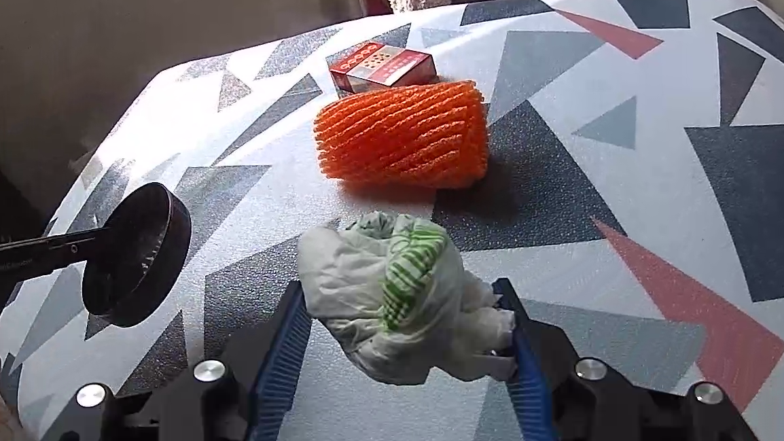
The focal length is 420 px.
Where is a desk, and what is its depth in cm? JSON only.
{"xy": [706, 160], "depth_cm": 22.5}
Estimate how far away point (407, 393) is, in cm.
19.1
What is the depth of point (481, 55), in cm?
38.5
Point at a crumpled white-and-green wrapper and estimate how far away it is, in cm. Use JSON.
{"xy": [373, 289], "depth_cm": 10.5}
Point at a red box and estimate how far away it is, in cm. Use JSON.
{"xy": [383, 66], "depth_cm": 36.8}
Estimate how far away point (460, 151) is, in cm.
25.2
